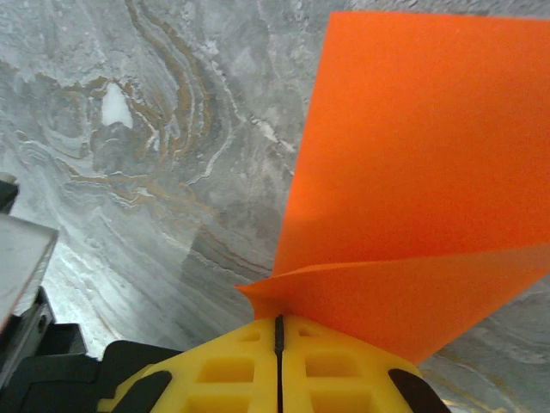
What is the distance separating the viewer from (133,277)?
15.4cm

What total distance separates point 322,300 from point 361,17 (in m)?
0.069

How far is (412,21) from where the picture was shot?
2.87 inches

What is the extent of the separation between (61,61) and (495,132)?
177 mm

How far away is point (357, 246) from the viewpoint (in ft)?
0.280

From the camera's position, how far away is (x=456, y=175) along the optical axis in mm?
70

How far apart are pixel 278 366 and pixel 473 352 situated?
0.163 feet

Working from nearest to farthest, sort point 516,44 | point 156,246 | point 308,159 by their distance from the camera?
point 516,44
point 308,159
point 156,246

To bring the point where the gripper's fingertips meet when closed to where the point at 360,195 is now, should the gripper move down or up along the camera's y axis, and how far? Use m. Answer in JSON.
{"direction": "up", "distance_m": 0.038}

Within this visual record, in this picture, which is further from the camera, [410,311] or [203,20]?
[203,20]

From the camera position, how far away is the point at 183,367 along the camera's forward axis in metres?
0.064

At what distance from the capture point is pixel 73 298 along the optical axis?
193mm

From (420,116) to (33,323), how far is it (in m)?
0.134

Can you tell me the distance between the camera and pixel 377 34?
0.253 feet

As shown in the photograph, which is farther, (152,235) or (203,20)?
(152,235)

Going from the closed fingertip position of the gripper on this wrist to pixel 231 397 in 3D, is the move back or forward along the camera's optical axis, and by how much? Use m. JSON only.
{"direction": "back", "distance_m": 0.036}

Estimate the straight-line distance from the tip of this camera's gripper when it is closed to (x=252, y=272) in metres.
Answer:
0.026

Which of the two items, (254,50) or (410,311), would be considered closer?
(410,311)

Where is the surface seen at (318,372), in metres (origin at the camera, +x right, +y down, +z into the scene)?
(0.009, 0.035, 0.071)

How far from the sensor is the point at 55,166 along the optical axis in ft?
0.578

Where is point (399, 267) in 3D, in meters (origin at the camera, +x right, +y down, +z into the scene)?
(0.027, 0.013, 0.073)

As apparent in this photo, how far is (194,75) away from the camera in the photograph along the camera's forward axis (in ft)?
0.368

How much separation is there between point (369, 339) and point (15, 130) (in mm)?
224

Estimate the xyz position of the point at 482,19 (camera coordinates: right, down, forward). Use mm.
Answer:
(41, -37, 66)

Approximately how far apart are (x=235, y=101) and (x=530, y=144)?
0.252 ft

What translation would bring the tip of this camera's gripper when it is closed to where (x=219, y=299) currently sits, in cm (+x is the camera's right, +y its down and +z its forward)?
(-2.2, -0.1, 3.2)

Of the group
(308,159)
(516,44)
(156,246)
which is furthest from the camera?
(156,246)
